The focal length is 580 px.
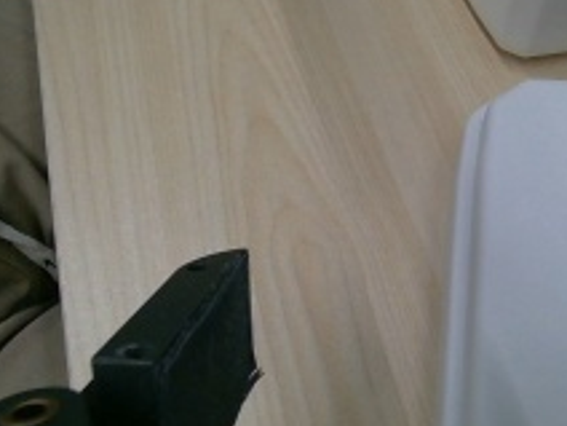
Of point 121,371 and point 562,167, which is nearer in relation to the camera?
point 121,371

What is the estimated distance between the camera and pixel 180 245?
183 mm

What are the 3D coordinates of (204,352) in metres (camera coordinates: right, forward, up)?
(-0.010, 0.080, -0.019)

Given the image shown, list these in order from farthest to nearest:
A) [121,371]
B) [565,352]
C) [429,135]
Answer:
1. [429,135]
2. [565,352]
3. [121,371]

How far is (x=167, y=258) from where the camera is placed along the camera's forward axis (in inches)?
7.14

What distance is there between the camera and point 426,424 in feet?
0.485

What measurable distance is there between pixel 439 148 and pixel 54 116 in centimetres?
13.1

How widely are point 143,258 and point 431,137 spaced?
0.100m

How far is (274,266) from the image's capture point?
0.176 m

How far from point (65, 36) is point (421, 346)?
17.3cm

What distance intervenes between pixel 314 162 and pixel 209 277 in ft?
0.356

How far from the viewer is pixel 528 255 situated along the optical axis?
13.9 centimetres

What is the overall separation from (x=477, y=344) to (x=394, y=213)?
0.060 m

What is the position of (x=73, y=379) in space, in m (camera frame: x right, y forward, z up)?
(-0.055, 0.162, -0.044)

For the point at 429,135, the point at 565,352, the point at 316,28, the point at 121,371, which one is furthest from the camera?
the point at 316,28

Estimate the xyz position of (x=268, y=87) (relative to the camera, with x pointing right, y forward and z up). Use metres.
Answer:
(-0.004, 0.212, 0.044)

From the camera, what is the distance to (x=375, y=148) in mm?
194

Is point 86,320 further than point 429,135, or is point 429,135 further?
point 429,135

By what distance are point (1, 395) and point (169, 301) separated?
0.702 ft

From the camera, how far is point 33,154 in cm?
33.8

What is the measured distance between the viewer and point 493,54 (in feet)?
0.689

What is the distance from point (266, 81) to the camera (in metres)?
0.214

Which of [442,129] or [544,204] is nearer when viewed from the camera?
[544,204]
